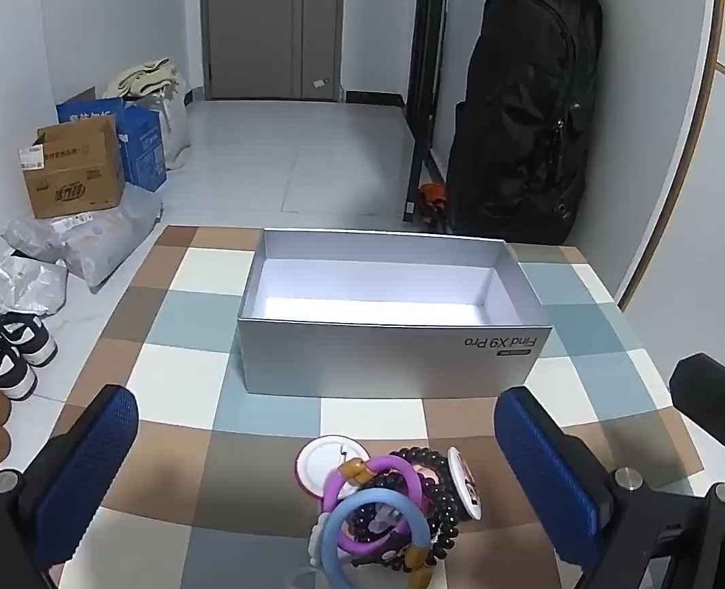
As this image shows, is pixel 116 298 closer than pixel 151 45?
Yes

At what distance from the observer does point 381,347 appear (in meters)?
0.230

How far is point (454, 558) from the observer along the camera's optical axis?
0.180 m

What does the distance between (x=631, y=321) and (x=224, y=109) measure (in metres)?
2.291

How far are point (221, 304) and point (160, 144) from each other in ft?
4.134

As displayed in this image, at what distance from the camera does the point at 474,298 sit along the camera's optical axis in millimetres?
336

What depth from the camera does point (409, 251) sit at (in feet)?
1.005

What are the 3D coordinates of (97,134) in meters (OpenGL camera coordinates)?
(-0.668, 0.407, -0.853)

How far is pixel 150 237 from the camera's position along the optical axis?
1.103 m

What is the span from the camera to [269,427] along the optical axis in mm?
235

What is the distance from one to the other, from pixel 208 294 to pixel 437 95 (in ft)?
4.606

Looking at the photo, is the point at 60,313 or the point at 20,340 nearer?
the point at 20,340

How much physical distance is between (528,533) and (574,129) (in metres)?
0.489

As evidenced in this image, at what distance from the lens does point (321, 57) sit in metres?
2.206

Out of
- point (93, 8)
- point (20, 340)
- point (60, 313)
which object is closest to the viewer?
point (20, 340)

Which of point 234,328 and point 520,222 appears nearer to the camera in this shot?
point 234,328

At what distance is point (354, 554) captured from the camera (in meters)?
0.170

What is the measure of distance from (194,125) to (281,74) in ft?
2.313

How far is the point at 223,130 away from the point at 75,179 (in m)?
1.100

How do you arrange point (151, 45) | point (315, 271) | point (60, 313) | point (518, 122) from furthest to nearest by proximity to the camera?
point (151, 45) → point (60, 313) → point (518, 122) → point (315, 271)

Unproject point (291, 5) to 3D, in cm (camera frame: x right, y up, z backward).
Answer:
(-36.9, 167.7, -198.2)

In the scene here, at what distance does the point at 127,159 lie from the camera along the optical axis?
1103 mm

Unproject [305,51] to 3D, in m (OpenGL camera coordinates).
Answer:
(-0.307, 1.445, -2.174)
